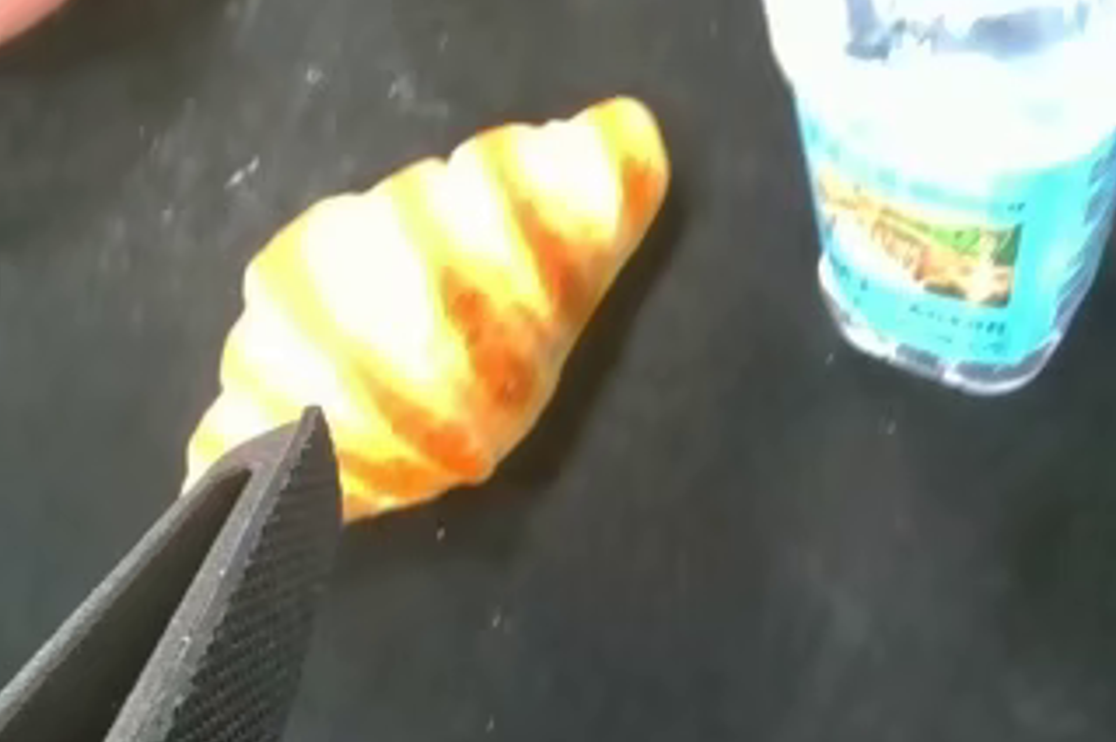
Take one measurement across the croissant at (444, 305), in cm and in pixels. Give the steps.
Real size ≈ 7.5 cm
Edges: (294, 219), (561, 373)
Apparent size = √((561 − 294)² + (373 − 219)²) = 308 px
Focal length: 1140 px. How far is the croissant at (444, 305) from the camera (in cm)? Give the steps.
Depth = focal length × real size / apparent size = 1140 × 7.5 / 308 = 27.8 cm
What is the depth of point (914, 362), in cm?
26.5
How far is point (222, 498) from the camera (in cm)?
11.1
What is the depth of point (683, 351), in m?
0.288
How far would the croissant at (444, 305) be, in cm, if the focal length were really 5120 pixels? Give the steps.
Depth = focal length × real size / apparent size = 5120 × 7.5 / 308 = 124.7 cm
